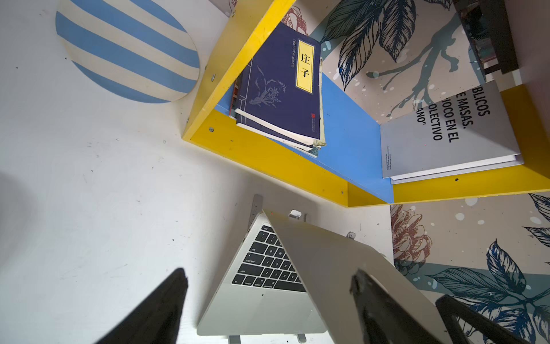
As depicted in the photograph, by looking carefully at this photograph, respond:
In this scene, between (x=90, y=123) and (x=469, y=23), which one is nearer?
(x=90, y=123)

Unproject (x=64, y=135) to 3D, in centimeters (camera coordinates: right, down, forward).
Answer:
(-28.3, -4.1, 26.4)

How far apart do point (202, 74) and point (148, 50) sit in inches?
3.82

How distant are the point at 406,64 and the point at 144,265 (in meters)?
0.79

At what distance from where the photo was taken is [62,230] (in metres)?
0.24

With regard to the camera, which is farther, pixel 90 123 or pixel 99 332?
pixel 90 123

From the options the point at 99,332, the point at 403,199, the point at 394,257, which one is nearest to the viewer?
the point at 99,332

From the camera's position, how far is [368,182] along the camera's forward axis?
17.46 inches

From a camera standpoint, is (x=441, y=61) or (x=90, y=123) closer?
(x=90, y=123)

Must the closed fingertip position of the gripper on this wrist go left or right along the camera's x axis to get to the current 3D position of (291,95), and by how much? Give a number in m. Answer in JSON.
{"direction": "right", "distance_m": 0.030}

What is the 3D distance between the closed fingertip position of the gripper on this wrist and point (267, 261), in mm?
231

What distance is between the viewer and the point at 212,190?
1.210ft

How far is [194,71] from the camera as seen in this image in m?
0.39

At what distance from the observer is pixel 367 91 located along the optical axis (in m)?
0.69

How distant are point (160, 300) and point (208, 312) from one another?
0.890 ft

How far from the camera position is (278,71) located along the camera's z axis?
0.956 feet

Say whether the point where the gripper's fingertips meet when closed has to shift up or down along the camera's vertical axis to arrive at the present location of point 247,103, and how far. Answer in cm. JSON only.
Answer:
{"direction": "up", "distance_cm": 12.8}

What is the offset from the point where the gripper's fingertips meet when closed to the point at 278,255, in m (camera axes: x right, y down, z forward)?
(0.011, 0.083, 0.219)

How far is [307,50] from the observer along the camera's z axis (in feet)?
1.10

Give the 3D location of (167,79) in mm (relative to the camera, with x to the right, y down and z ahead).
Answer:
(-193, -153, 359)

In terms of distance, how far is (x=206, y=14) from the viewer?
44.8 centimetres

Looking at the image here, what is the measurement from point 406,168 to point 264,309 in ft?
1.37

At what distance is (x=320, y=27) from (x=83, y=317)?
0.71 metres

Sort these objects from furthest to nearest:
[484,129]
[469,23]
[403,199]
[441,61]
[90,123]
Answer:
[441,61], [403,199], [484,129], [469,23], [90,123]

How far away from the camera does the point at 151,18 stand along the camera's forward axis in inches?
14.40

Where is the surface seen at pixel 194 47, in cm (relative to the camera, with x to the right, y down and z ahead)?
(-16.1, -23.4, 40.1)

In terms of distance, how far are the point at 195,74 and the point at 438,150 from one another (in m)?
0.53
